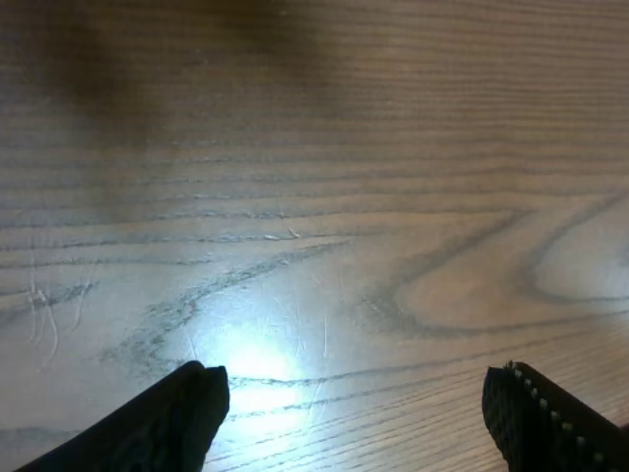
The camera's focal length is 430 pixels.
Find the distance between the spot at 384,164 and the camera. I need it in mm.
199 millimeters
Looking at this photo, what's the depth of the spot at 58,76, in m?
0.154 meters
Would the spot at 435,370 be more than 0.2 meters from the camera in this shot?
yes
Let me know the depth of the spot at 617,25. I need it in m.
0.221 meters
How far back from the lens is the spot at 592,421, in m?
0.063 meters
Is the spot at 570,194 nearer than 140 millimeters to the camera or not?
no
